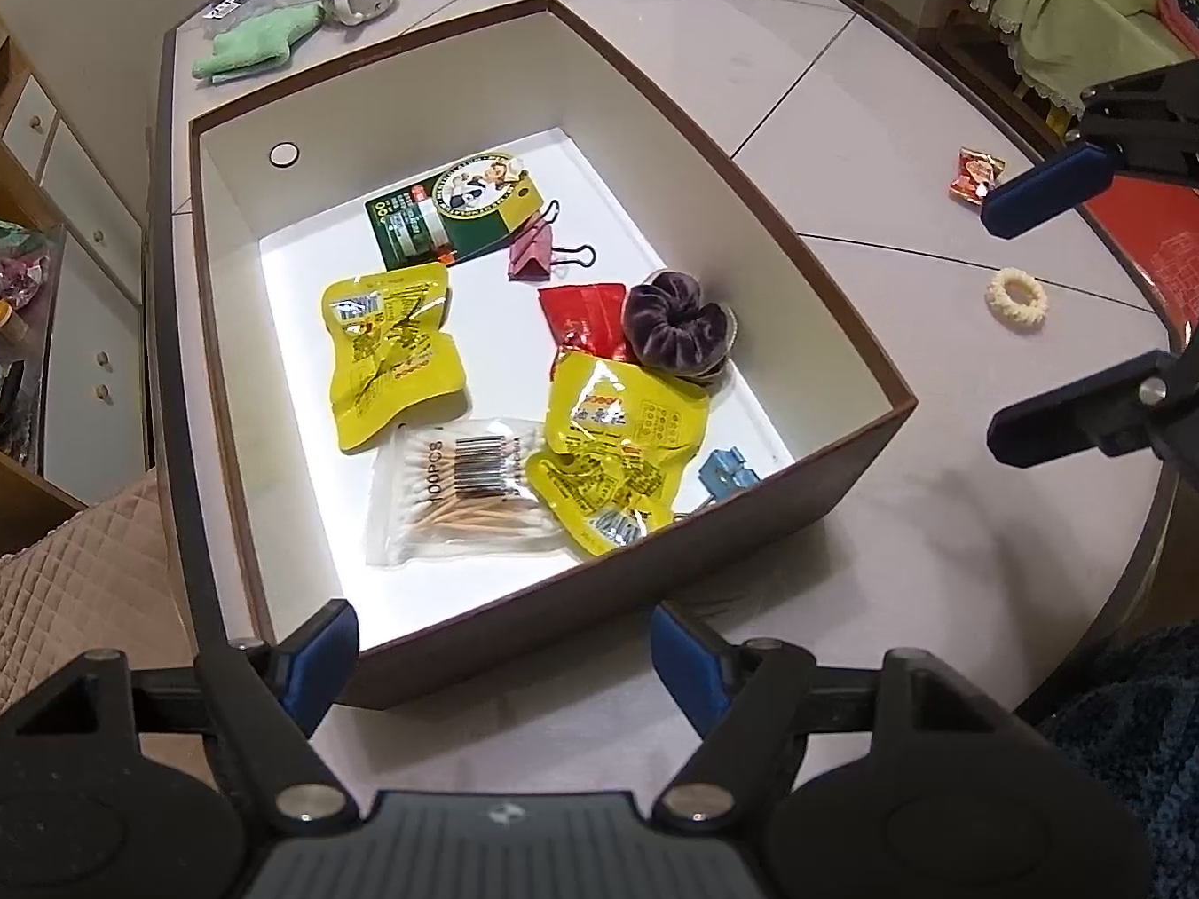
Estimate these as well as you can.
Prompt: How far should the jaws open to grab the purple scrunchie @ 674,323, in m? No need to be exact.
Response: Approximately 0.06 m.

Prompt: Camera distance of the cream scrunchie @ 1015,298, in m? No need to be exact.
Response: Around 0.35 m.

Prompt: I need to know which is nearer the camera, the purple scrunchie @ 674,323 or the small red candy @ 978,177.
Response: The closer one is the purple scrunchie.

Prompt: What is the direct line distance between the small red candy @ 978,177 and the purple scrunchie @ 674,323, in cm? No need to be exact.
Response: 32 cm

